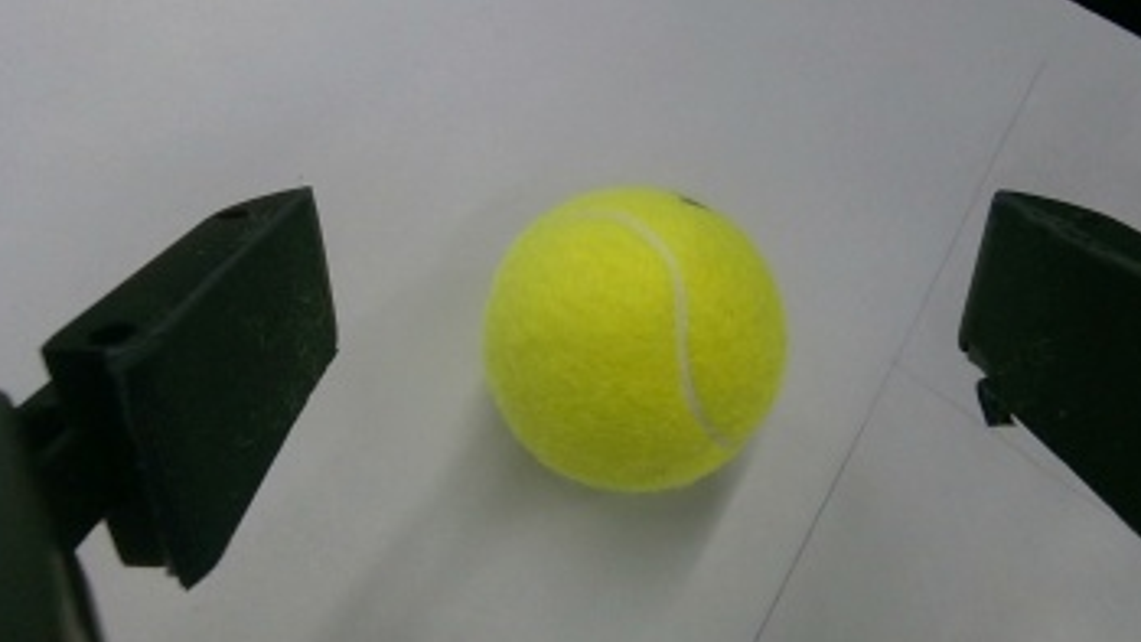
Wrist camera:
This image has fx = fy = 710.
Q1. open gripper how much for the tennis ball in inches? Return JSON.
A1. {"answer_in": 2.3}

